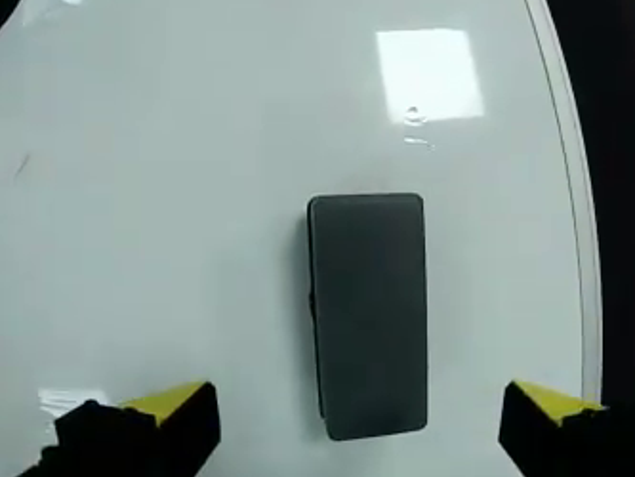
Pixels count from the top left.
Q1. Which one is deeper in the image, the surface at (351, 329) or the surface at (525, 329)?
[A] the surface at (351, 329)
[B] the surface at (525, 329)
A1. [B] the surface at (525, 329)

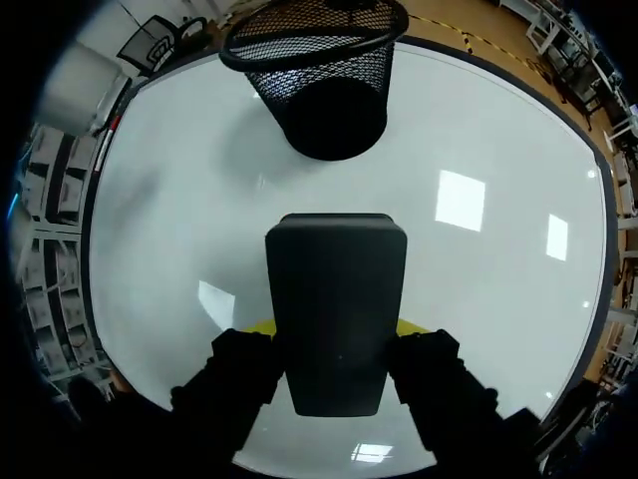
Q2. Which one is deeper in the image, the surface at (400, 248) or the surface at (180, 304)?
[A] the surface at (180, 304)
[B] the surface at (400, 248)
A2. [A] the surface at (180, 304)

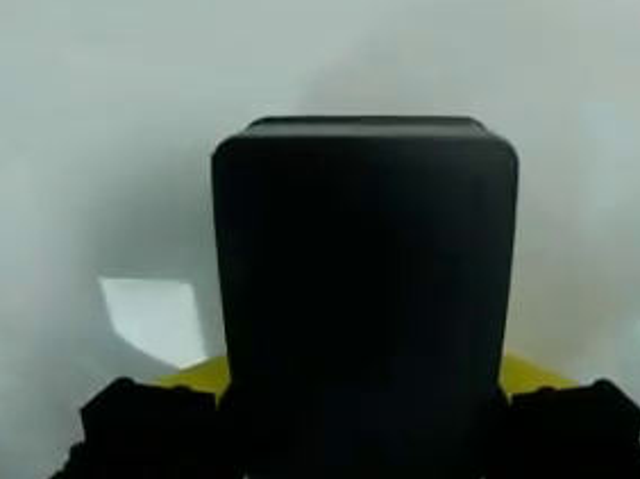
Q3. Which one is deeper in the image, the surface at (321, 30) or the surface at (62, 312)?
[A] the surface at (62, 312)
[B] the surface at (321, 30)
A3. [A] the surface at (62, 312)

